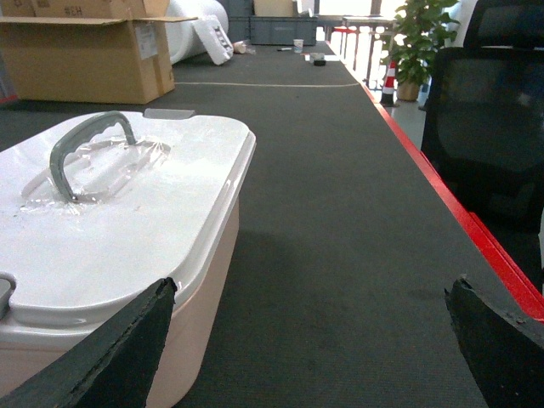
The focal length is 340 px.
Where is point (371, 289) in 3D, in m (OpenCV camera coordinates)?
(0.110, 0.092, 0.400)

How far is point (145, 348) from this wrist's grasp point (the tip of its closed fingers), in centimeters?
4.6

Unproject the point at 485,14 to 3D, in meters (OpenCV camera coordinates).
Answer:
(0.661, -0.628, 1.076)

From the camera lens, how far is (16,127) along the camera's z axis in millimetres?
942

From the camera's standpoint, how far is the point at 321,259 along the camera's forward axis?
0.448 metres

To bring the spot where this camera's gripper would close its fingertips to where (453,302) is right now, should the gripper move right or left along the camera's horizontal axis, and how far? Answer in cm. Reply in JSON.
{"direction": "right", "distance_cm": 4.3}

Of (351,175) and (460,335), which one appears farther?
(351,175)

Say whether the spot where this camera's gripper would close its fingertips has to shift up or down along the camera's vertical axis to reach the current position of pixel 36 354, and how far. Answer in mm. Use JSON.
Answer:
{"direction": "down", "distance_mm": 63}

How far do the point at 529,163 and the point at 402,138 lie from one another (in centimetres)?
58.0

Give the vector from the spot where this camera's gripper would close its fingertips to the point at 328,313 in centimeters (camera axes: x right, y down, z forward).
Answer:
(4.6, 8.7, 26.7)

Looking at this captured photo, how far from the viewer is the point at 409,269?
17.05 inches

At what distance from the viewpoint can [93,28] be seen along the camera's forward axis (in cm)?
102.0

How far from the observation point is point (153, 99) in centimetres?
119.6

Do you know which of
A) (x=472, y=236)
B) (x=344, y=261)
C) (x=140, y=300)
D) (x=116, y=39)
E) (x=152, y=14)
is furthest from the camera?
(x=152, y=14)

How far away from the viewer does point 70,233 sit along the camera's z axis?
0.234m

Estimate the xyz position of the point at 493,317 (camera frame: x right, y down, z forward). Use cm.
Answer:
(5.3, 2.6, 8.3)

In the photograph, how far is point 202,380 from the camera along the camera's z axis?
0.985 ft

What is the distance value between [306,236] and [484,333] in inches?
16.08

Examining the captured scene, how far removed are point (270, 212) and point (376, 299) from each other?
8.98 inches

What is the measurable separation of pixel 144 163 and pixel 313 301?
23.0cm

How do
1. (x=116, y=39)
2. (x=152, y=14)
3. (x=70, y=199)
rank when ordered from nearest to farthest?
(x=70, y=199) → (x=116, y=39) → (x=152, y=14)

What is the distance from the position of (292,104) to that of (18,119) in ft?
2.728

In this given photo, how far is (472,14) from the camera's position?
3.573ft

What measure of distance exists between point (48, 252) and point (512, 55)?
1392 mm

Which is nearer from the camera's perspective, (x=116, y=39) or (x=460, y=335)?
(x=460, y=335)

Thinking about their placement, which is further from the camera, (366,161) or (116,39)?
(116,39)

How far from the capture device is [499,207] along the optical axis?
120.6 centimetres
